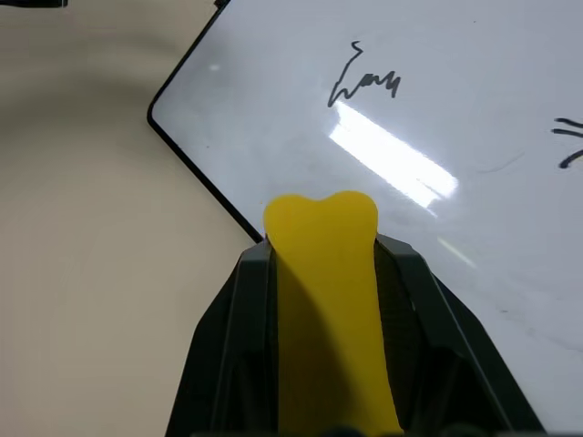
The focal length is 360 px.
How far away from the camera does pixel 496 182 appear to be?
13.1cm

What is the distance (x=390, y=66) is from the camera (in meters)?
0.157

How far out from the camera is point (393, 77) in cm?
15.6

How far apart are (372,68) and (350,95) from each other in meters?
0.015

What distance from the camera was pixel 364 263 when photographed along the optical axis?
91 millimetres

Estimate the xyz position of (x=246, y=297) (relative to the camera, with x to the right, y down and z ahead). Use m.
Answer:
(-0.008, 0.015, 0.069)

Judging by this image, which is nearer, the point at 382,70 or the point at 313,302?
the point at 313,302

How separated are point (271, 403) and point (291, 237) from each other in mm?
41

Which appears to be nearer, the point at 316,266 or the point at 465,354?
the point at 465,354

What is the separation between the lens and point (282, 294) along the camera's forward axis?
0.088 metres

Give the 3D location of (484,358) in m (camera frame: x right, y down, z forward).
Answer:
(0.034, 0.024, 0.061)

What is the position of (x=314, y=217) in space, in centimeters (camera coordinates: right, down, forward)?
(0.7, 0.0, 9.6)

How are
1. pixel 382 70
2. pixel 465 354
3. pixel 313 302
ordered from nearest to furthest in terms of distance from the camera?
pixel 465 354 < pixel 313 302 < pixel 382 70

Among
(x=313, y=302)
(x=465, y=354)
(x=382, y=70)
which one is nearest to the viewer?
(x=465, y=354)

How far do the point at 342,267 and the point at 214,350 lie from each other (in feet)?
0.130

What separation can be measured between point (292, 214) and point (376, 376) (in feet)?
0.144

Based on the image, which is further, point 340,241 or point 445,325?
point 340,241

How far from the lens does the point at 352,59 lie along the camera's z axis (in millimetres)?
167

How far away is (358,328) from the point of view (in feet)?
0.276

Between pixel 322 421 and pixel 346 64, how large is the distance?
0.149 m

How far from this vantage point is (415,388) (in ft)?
0.215

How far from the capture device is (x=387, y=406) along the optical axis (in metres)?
0.077

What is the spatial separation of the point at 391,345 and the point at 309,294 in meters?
0.022
